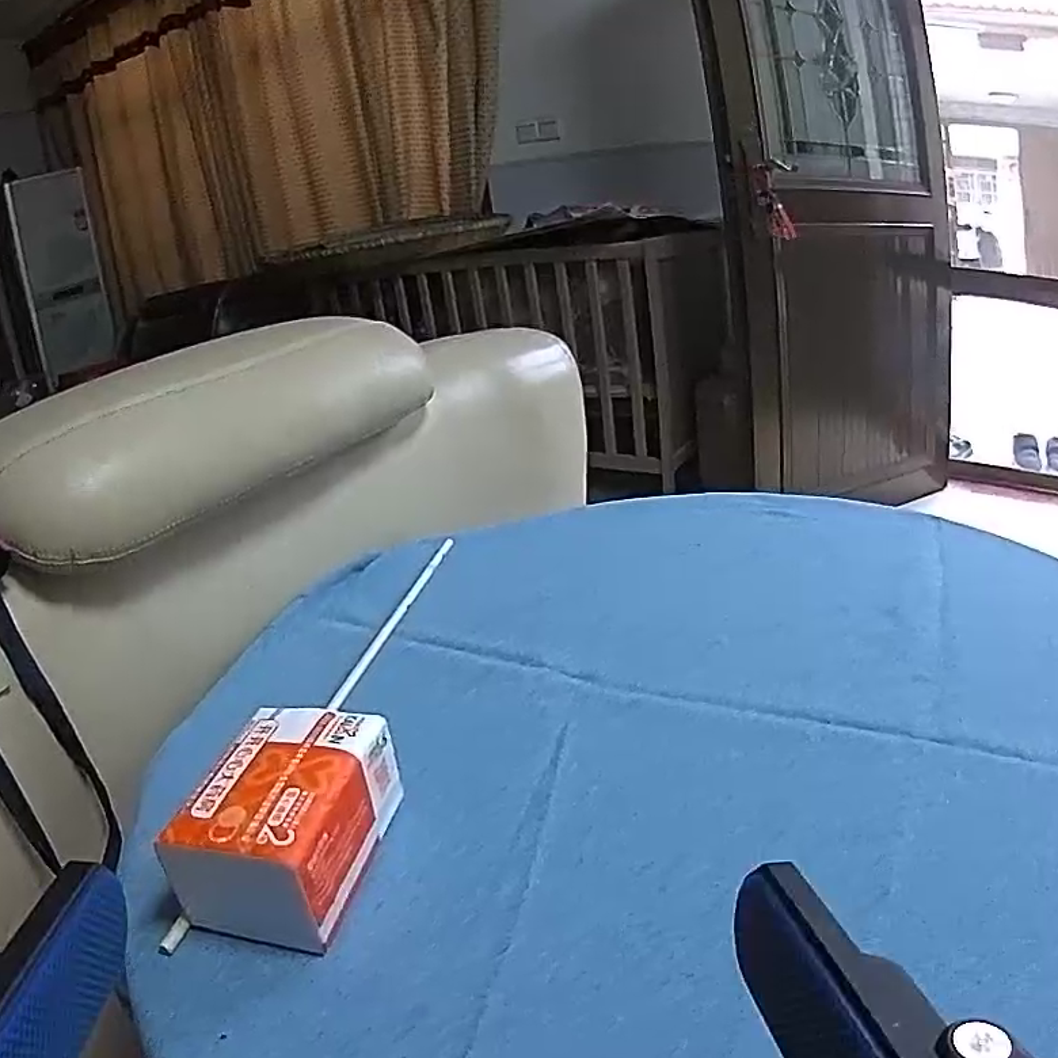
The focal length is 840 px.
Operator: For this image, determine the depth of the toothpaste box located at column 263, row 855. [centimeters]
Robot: ~37.5 cm
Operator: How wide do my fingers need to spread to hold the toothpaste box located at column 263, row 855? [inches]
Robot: ~3.8 in
